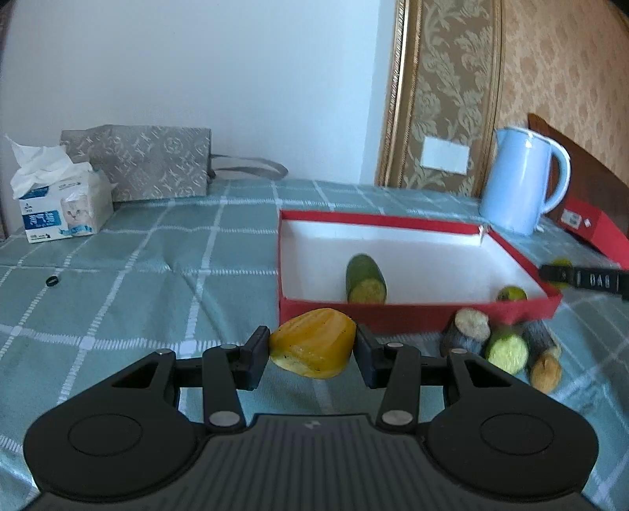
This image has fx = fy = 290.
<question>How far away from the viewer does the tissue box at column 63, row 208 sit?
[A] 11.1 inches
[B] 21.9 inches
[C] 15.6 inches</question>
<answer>[A]</answer>
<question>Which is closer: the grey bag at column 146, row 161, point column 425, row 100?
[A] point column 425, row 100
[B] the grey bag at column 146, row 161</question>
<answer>[B]</answer>
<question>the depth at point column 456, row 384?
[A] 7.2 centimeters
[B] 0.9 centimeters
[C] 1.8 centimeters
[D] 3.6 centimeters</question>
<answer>[A]</answer>
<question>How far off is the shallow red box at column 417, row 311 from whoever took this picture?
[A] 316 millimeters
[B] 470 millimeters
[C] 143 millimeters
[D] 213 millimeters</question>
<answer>[D]</answer>
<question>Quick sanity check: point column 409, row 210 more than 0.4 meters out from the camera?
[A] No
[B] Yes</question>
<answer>[B]</answer>
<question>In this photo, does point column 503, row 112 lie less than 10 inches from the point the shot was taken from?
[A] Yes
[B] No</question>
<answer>[B]</answer>
